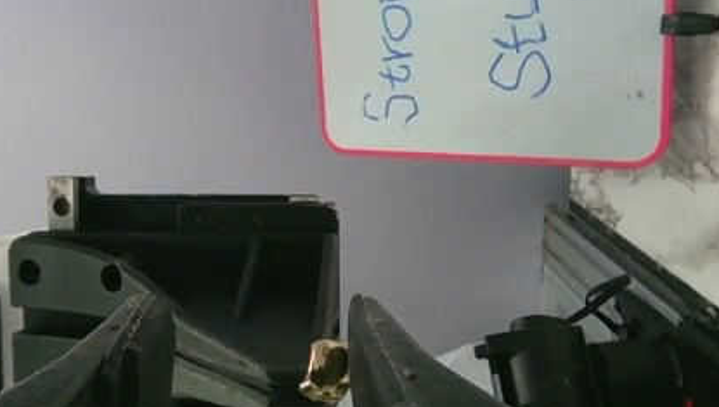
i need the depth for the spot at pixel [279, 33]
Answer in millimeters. 777 millimeters
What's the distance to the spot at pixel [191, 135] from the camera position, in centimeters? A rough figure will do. 80 centimeters
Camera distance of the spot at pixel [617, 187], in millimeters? 681 millimeters
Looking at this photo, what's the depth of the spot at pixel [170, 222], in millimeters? 243 millimeters
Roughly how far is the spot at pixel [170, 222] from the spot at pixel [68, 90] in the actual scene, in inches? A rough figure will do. 23 inches
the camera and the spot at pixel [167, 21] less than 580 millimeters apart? No
